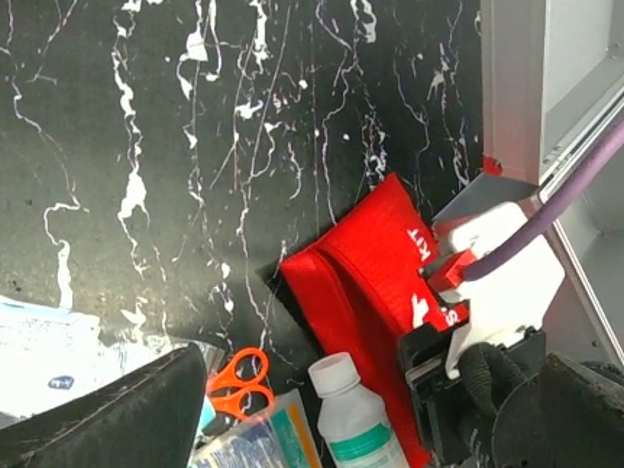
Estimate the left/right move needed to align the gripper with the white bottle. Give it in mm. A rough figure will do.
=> left by 12 millimeters
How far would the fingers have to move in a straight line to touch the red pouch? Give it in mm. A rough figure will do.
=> around 219 millimeters
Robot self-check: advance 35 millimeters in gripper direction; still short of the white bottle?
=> yes
